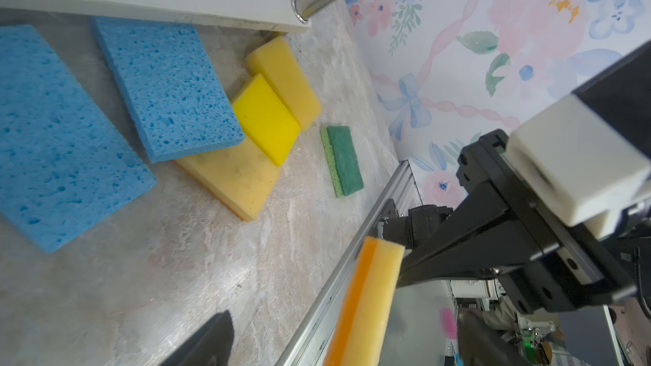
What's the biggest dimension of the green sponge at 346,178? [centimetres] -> 11.3 cm
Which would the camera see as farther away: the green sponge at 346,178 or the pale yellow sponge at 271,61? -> The green sponge
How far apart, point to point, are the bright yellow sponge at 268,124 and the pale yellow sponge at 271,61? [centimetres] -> 8.4 cm
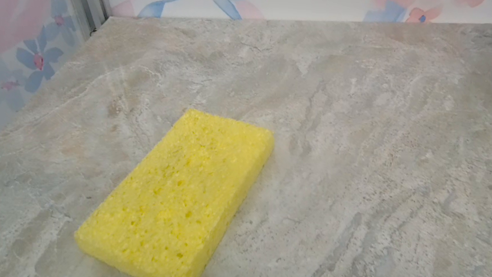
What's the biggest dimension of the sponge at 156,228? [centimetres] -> 11.9 cm
